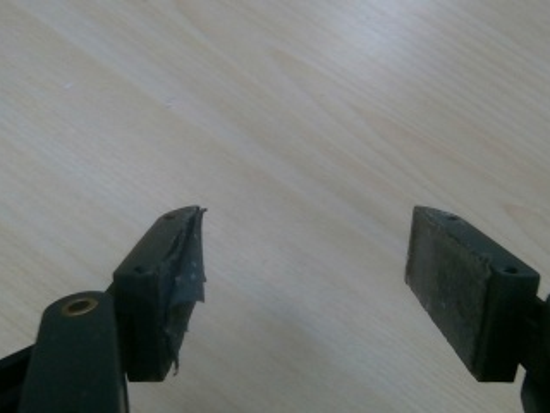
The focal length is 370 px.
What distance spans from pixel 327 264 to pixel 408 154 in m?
0.08

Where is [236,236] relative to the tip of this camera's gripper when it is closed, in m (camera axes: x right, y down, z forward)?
(-0.024, 0.007, 0.050)

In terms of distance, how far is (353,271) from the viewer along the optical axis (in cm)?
16.7

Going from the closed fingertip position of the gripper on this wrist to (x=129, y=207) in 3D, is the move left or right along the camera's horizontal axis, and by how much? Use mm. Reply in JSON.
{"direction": "left", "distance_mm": 69}

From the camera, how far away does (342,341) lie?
0.16 m

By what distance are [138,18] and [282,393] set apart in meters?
0.19

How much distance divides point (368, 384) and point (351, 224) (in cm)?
6.8

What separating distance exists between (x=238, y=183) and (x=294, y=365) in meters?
0.08

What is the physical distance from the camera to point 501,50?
0.23 meters

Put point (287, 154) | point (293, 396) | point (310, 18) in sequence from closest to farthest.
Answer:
point (293, 396)
point (287, 154)
point (310, 18)

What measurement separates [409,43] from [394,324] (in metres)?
0.16

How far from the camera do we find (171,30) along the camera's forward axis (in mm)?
194

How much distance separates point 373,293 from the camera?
166 millimetres

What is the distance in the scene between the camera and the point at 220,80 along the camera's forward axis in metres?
0.19

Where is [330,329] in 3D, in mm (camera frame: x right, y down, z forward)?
(23, 51, 157)

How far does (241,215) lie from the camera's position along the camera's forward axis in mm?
166

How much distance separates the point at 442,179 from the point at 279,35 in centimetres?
11.7

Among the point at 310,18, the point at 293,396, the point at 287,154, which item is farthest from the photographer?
the point at 310,18

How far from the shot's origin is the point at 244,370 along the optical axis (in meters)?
0.14

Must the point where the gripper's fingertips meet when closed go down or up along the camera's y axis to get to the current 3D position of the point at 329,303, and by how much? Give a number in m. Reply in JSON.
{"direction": "down", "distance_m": 0.035}

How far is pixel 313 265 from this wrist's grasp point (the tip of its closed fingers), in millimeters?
57

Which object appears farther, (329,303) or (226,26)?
(226,26)

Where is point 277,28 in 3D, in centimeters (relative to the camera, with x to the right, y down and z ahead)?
(0.1, -9.9, 20.8)

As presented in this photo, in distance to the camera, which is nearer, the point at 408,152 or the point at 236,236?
the point at 236,236

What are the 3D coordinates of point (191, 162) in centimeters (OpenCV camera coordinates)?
(-3.8, -2.0, 17.1)

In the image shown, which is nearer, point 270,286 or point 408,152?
point 270,286

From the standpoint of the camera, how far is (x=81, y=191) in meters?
0.16
